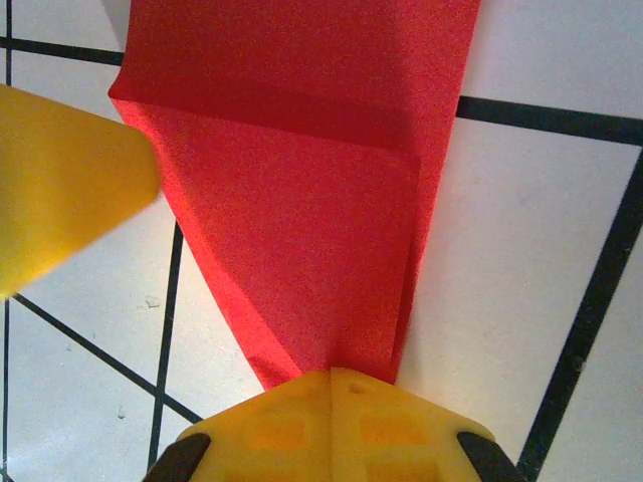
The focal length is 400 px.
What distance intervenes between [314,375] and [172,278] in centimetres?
5.8

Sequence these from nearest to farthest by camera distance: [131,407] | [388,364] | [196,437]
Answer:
[196,437] < [388,364] < [131,407]

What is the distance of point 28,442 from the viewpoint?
0.591 ft

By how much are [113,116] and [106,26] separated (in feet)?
0.09

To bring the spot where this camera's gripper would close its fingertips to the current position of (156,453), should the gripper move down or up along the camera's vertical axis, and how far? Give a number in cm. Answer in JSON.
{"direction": "down", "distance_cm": 3.6}

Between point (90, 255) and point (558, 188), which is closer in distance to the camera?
point (558, 188)

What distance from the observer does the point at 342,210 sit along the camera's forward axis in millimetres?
85

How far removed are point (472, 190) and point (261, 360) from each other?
0.07 m

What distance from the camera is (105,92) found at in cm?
12.4

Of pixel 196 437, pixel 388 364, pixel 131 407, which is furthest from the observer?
pixel 131 407

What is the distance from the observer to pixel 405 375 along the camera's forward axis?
0.282 feet

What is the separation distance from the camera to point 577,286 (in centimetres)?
6.8

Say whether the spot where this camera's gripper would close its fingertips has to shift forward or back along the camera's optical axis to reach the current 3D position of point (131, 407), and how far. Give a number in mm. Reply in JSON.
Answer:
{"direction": "forward", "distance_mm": 44}

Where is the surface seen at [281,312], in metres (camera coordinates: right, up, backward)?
(-0.010, -0.017, -0.097)

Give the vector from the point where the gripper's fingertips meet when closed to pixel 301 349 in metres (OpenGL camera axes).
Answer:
(-0.007, 0.009, -0.003)

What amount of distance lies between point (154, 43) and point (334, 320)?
0.09 metres

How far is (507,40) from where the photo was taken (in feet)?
0.23

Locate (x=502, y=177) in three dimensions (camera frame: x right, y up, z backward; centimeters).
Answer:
(3.3, 1.2, -7.2)

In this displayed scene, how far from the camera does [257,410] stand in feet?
0.23

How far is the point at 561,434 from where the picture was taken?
72mm

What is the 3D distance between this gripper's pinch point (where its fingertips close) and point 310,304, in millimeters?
21

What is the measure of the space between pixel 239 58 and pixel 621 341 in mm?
97

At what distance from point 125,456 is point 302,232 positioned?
116mm

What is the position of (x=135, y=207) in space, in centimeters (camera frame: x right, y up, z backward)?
(-3.7, 0.8, -7.9)

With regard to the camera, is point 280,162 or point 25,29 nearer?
point 280,162

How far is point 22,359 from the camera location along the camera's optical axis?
0.570ft

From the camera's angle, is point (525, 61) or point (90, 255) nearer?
point (525, 61)
